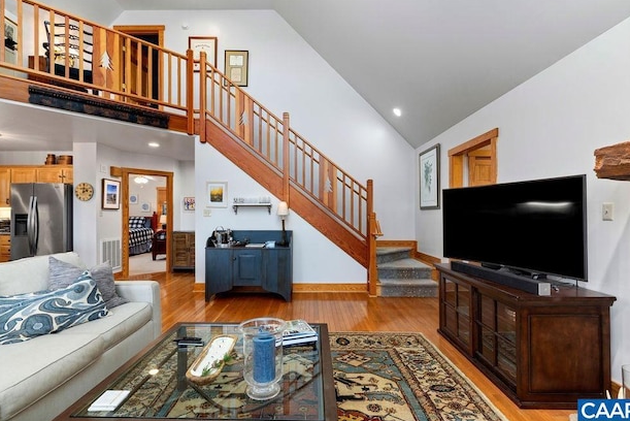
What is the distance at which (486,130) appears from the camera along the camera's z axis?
3.55 m

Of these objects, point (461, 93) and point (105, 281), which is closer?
point (105, 281)

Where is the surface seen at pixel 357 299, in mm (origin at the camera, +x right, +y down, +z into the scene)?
(601, 1264, 4365)

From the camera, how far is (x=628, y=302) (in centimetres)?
191

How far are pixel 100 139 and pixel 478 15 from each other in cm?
551

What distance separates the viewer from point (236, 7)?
229 inches

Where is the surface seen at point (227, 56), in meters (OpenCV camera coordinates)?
(-1.66, -2.92, 5.90)

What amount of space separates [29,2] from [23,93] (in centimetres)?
96

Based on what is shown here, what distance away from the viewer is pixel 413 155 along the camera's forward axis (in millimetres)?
6052

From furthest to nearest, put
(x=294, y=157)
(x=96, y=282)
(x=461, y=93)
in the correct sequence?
(x=294, y=157)
(x=461, y=93)
(x=96, y=282)

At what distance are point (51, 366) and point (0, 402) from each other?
0.24 metres

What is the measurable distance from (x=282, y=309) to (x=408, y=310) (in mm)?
1612

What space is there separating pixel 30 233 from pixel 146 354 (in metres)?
4.92

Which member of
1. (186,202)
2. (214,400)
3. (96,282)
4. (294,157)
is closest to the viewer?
(214,400)

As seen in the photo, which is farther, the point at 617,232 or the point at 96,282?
the point at 96,282

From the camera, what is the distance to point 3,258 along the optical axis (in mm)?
5589

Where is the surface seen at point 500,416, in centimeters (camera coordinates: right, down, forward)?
(110, 121, 180)

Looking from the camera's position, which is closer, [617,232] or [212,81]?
[617,232]

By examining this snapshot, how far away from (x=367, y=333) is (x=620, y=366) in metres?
1.83

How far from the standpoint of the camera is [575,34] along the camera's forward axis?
2.20 meters

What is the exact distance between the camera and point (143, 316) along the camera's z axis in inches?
95.0

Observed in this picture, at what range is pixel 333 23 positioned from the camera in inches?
180

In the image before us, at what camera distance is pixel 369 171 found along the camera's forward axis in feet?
19.6
